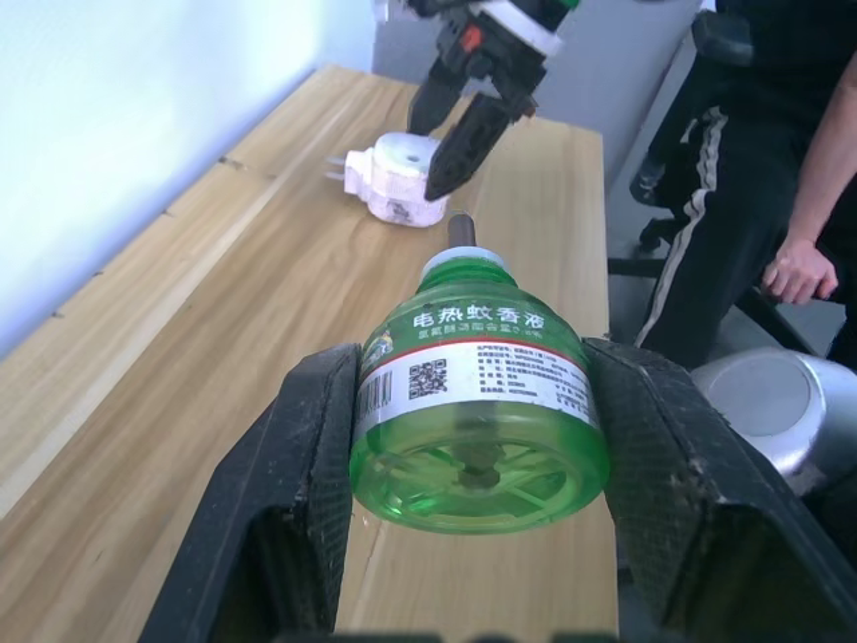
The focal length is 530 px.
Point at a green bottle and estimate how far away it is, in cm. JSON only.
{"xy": [474, 402], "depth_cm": 7.0}
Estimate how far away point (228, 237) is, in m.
0.313
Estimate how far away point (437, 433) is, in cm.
7.1
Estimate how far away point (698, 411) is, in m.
0.067
